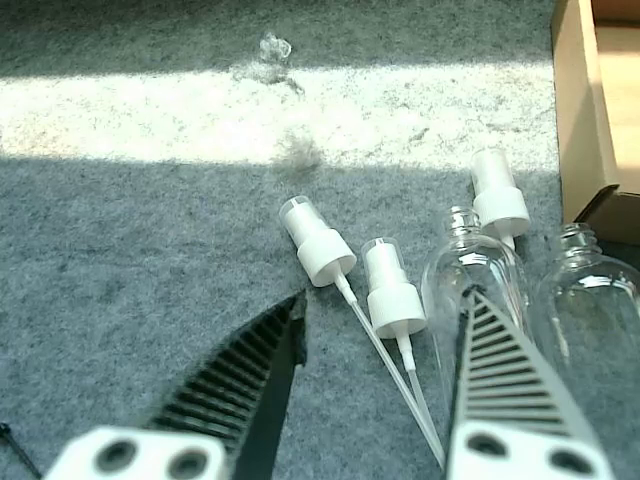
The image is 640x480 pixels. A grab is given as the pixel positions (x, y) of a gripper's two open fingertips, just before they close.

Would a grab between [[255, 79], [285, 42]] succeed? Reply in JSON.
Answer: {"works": true}

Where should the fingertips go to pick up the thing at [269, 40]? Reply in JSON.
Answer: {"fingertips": [[262, 79], [293, 47]]}

